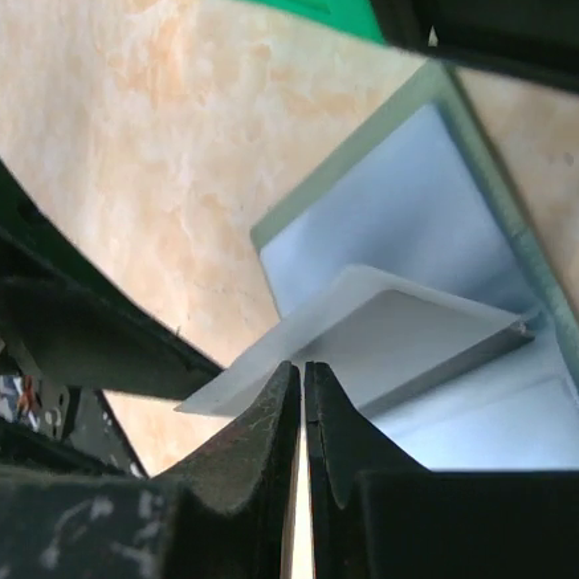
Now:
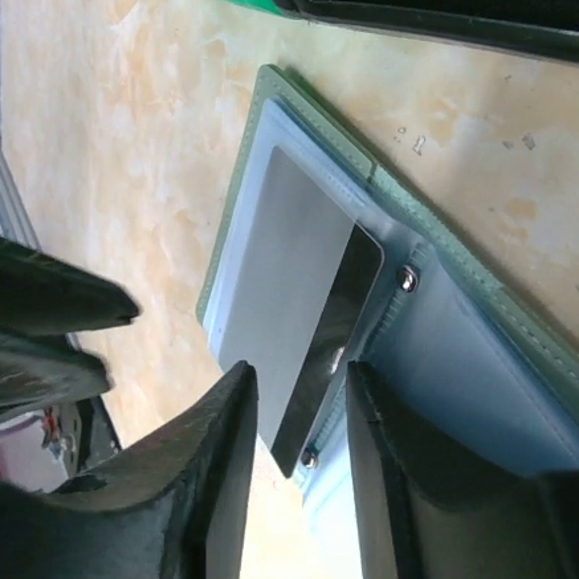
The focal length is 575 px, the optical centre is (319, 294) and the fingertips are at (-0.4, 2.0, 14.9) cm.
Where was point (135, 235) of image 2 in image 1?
[148, 216]
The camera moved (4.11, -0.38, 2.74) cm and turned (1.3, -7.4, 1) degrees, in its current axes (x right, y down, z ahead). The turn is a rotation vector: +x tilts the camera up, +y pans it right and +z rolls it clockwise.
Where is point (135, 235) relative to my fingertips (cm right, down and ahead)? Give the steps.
Match in image 1: (148, 216)
Lens distortion: small
Corrected for the turn = (148, 216) rotated by (-1.3, 7.4, -1) degrees = (225, 234)
Parallax in x = 225 - 135 = 90 px
Pixels from centre = 225 - 319 = -94 px
Depth = (focal length * move right - pixels from centre * move ahead) / parallax = (575 * 4.11 - (-94) * 2.74) / 90 = (2363.25 - (-257.56)) / 90 = 2620.81 / 90 = 29.1 cm
Right of the camera = (x - centre x) * depth / focal length = (135 - 319) * 29.1 / 575 = -9.3 cm
Down from the camera = (y - centre y) * depth / focal length = (235 - 294) * 29.1 / 575 = -3.0 cm
From the fingertips = (right, down, depth) - fingertips = (-9.3, -3.0, 29.1) - (-0.4, 2.0, 14.9) = (-8.9, -5.0, 14.2) cm
Would the fingertips close on that exact spot? no
